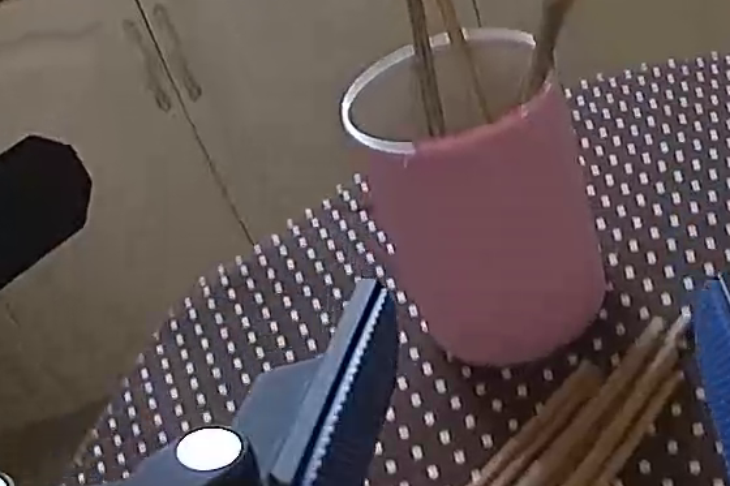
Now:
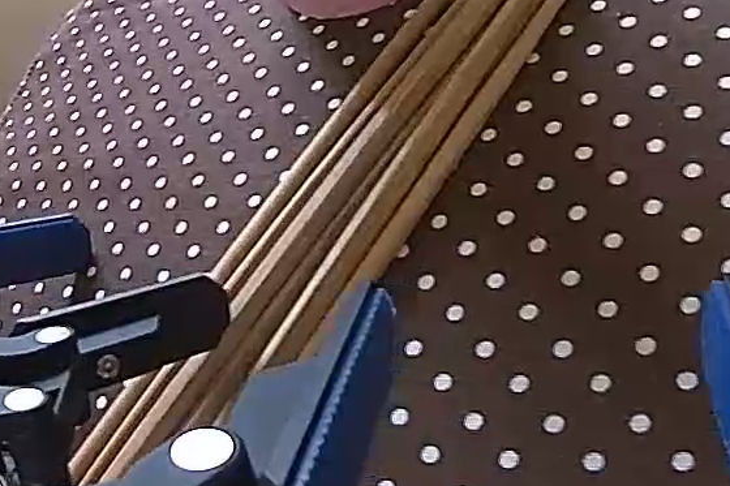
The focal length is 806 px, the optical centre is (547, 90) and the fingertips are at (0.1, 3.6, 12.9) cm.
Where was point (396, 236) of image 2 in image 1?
out of view
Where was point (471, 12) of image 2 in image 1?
[608, 391]
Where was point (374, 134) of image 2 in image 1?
[532, 484]
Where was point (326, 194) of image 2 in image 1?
out of view
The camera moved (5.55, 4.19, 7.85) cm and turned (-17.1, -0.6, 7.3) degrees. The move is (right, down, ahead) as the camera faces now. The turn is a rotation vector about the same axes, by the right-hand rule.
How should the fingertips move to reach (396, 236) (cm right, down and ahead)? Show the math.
Match in image 1: out of view, so can't triangulate
Estimated depth ≈ 19.3 cm
Right of the camera = (x - centre x) · depth / focal length = (396 - 547) · 19.3 / 806 = -3.6 cm
Down from the camera = (y - centre y) · depth / focal length = (236 - 90) · 19.3 / 806 = 3.5 cm
From the fingertips = (right, down, depth) - fingertips = (-3.6, 3.5, 19.3) - (0.1, 3.6, 12.9) = (-3.7, -0.1, 6.4) cm
Between the fingers? no
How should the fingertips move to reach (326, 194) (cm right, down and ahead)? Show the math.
Match in image 1: out of view, so can't triangulate
Estimated depth ≈ 19.6 cm
Right of the camera ≈ -5.6 cm
Down from the camera ≈ 2.6 cm
From the fingertips = (right, down, depth) - fingertips = (-5.6, 2.6, 19.6) - (0.1, 3.6, 12.9) = (-5.7, -1.0, 6.7) cm
Between the fingers? no
